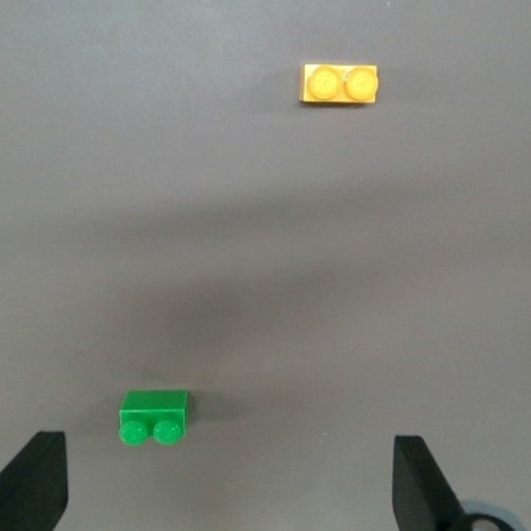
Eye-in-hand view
left or right of the gripper, the yellow block at pixel (328, 83)? Use a full sentence. -> With respect to the fingers, the yellow block at pixel (328, 83) is located on the right.
left or right of the gripper, the green two-stud brick at pixel (150, 412)? Use a full sentence. -> With respect to the fingers, the green two-stud brick at pixel (150, 412) is located on the left.
What advance is still needed to bring the fingertips level with the green two-stud brick at pixel (150, 412)? Measure in centimeters. Use a full sentence. -> Ignoring sideways offset, the green two-stud brick at pixel (150, 412) is ahead of the fingertips along the approach axis by 36.8 cm.
Along the gripper's pointing direction, would the yellow block at pixel (328, 83) lie beyond a 40 cm advance? Answer yes or no. -> no
in gripper-cam coordinates, is the yellow block at pixel (328, 83) an up move or a down move? Use a full sentence. -> Per the wrist feed, pointing the jaws at the yellow block at pixel (328, 83) needs a move up.
